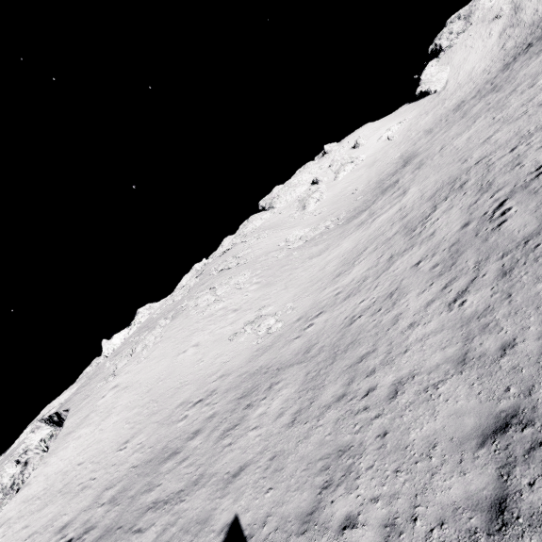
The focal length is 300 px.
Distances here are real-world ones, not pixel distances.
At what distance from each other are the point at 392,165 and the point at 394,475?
56.6m

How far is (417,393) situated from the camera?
8630 mm

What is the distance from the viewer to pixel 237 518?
29.3ft

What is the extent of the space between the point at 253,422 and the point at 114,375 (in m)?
22.8

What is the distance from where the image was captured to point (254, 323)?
76.2 feet

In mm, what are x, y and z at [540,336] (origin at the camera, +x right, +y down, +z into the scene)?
(6712, 1606, 7459)

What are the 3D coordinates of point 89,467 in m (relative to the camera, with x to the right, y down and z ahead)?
(-11.17, 12.02, 19.10)

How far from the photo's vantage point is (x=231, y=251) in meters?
53.6

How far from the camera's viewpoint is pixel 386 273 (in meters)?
17.4

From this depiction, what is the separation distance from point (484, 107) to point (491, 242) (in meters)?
38.1

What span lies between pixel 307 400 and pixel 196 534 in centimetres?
541

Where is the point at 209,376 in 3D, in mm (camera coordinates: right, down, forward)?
(-4073, 7011, 20433)

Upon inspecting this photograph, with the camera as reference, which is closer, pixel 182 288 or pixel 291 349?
pixel 291 349

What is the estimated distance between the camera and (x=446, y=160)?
30.1m

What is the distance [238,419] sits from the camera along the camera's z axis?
46.5 feet

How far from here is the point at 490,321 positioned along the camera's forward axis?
9.04m

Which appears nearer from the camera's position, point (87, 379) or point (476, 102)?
point (87, 379)

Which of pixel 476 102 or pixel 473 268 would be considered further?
pixel 476 102

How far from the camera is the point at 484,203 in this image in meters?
16.1

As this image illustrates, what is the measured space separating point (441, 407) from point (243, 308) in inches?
840

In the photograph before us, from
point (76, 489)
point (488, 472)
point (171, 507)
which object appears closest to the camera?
point (488, 472)

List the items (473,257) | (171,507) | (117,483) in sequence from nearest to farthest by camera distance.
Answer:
(171,507) → (473,257) → (117,483)

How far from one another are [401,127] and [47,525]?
8817 cm
